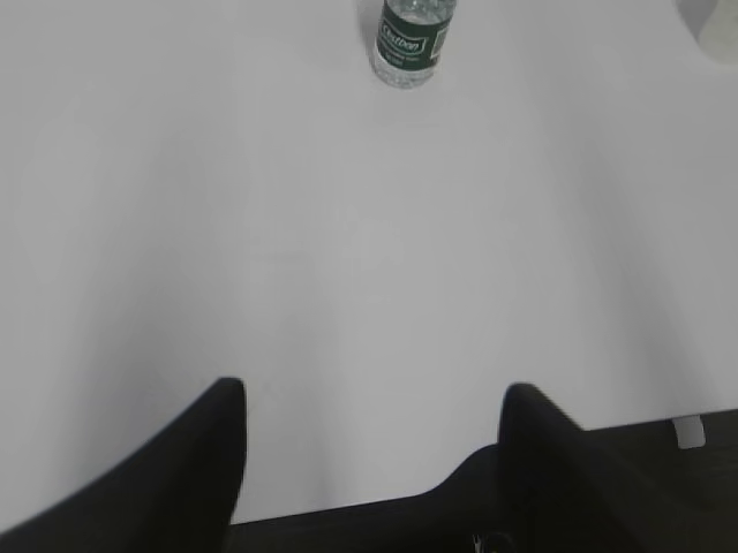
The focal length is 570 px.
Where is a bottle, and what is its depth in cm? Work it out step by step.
Position in the image: (413, 25)
Opposite edges: (378, 33), (440, 46)
Size in the image = √((440 - 378)² + (46 - 33)²) = 63 px
Real size ≈ 5.3 cm
Depth = focal length × real size / size in the image = 570 × 5.3 / 63 = 48.0 cm
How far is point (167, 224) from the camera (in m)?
0.430
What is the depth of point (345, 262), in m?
0.433
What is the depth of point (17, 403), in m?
0.366
